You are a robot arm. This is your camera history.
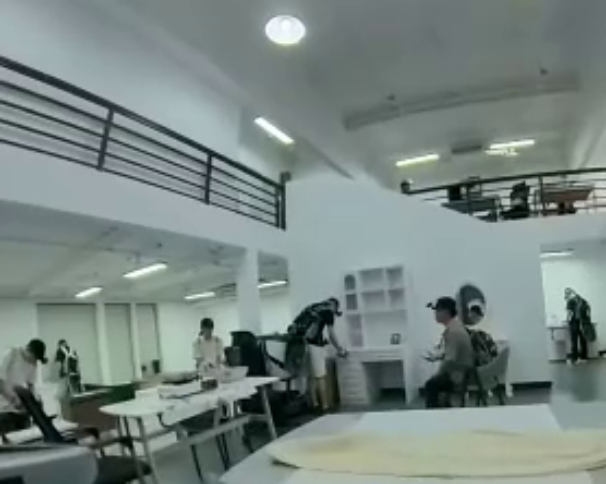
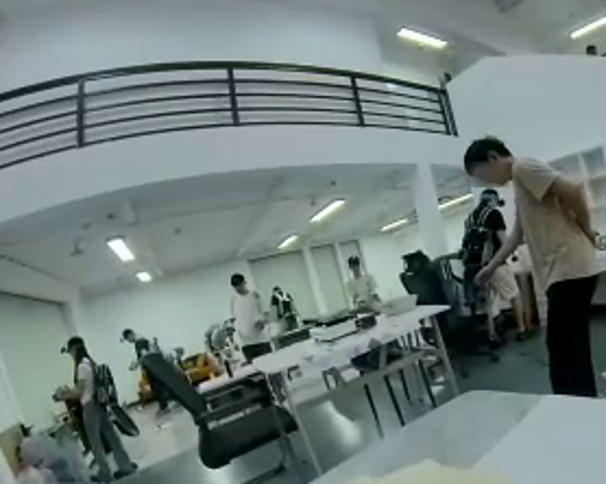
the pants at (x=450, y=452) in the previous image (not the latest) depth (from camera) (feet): 2.2
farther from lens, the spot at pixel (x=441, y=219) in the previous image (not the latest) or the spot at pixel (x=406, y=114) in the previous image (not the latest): spot at pixel (x=406, y=114) in the previous image (not the latest)
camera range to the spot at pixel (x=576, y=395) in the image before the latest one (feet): 8.5
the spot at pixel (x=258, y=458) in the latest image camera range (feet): 7.9
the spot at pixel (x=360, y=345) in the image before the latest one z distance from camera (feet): 15.3
